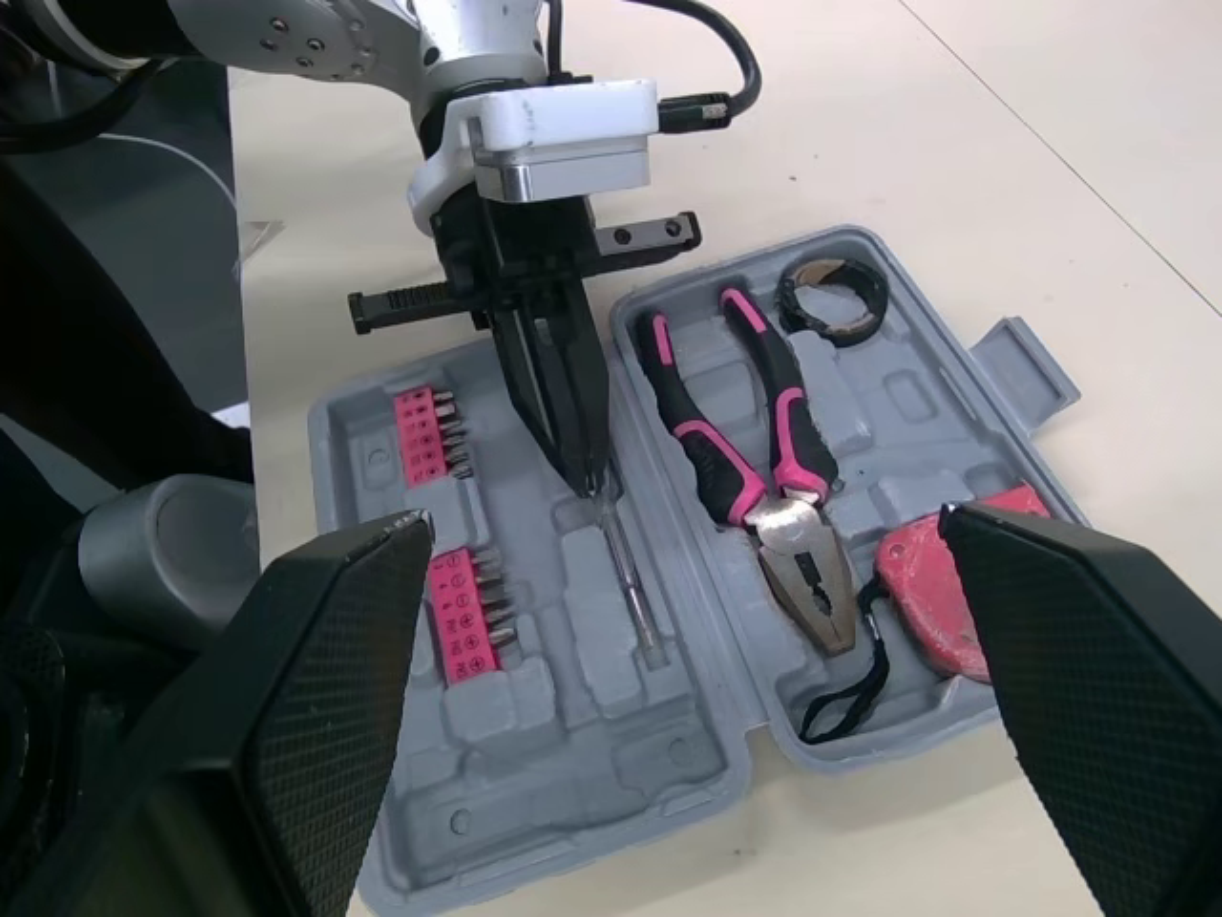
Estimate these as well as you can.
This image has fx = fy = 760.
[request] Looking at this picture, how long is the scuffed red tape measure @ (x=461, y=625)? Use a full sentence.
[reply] The true length of the scuffed red tape measure @ (x=461, y=625), not its pixel size, is 4.4 cm.
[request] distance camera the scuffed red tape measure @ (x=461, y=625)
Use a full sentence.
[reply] The camera depth at the scuffed red tape measure @ (x=461, y=625) is 25.1 cm.
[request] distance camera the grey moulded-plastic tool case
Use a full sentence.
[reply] The grey moulded-plastic tool case has a depth from the camera of 23.3 cm.
